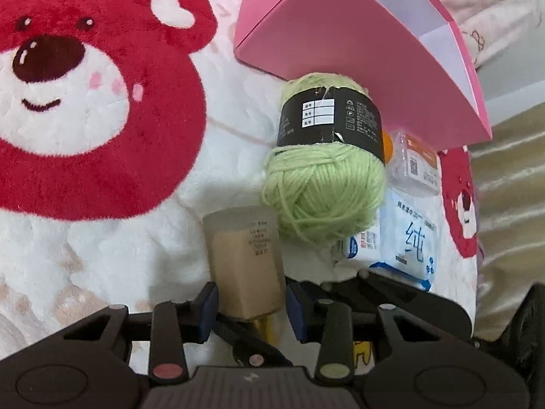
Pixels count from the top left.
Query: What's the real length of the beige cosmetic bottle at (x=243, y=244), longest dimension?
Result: 6.0 cm
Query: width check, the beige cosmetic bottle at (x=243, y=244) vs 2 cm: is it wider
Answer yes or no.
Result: yes
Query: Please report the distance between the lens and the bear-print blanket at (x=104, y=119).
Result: 14.2 cm
